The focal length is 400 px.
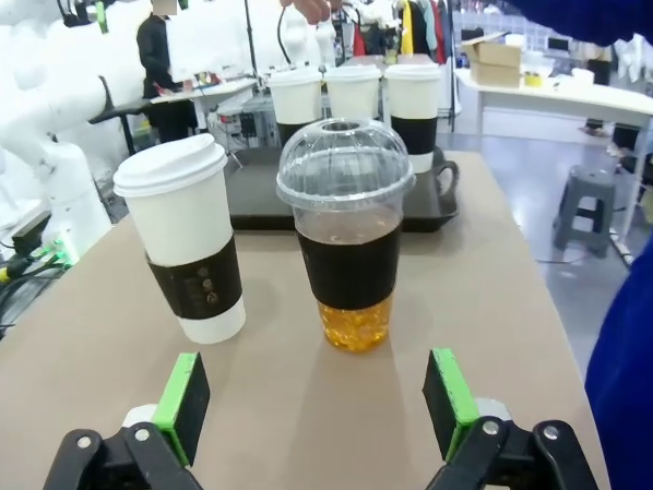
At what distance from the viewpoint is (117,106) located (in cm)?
275.0

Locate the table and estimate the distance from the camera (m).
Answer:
[289,358], 0.316 m

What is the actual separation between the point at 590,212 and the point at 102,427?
2.44 metres

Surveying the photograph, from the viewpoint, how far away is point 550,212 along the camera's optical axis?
226.2cm

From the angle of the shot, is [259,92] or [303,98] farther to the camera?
[259,92]

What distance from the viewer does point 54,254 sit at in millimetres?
703

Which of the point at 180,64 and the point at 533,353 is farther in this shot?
the point at 180,64

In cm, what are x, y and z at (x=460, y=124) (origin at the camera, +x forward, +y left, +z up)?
(390.4, -141.4, 127.1)

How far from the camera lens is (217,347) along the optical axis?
0.33m

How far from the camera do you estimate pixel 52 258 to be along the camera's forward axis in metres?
0.70

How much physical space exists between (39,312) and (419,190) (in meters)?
0.55

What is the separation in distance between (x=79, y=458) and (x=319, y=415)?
21.0cm

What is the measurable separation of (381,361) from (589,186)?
194.6cm

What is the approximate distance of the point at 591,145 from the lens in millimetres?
3369

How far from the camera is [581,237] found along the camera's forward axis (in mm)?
1835

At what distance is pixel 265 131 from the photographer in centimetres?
231.7

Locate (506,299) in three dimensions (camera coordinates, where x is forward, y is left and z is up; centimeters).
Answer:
(35.2, -17.3, -5.2)

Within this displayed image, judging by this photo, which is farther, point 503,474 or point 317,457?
point 317,457
